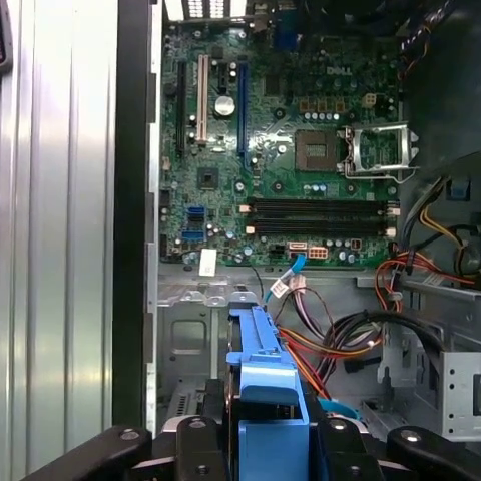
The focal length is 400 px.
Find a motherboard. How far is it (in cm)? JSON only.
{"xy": [258, 105], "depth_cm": 40.3}
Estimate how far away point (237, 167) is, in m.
0.403
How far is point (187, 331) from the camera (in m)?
0.419
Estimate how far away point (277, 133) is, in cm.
40.3
